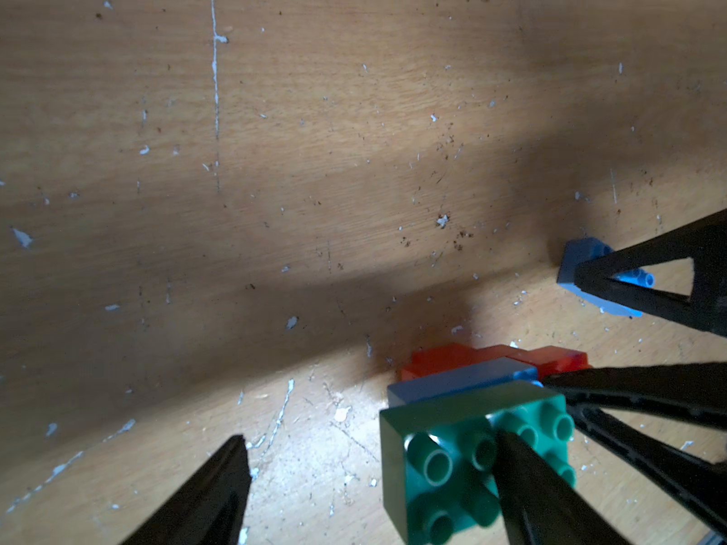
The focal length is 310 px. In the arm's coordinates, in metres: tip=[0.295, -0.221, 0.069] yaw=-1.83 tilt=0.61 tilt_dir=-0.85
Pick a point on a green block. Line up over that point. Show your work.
Green block: pixel (438, 443)
Where the gripper would land: (364, 448)
Gap right in the picture ≈ 0.015 m
Gap up in the picture ≈ 0.006 m
Picture right, in the arm's axes = (cos(yaw), sin(yaw)) = (cos(-1.83), sin(-1.83)) = (-0.256, -0.967)
Picture up, in the arm's axes = (-sin(yaw), cos(yaw)) = (0.967, -0.256)
Move = gap right × picture right + gap up × picture up = 0.015 × (-0.256, -0.967) + 0.006 × (0.967, -0.256) = (0.002, -0.016) m
New position = tip + move = (0.295, -0.221) + (0.002, -0.016) = (0.297, -0.237) m
Length of the move = √(0.002² + (-0.016)²) = 0.016 m
Lined up before moving (within 0.02 m)? 0.016 < 0.02, so yes
